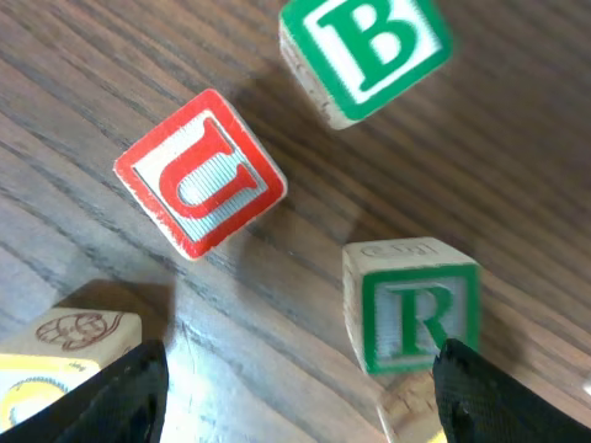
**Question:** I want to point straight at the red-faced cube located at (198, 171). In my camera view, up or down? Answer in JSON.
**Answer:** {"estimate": "up"}

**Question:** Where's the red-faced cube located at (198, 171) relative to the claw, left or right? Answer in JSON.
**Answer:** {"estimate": "left"}

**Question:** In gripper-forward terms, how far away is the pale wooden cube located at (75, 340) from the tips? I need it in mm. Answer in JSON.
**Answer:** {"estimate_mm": 12}

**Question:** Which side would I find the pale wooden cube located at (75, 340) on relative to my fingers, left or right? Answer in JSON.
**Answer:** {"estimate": "left"}

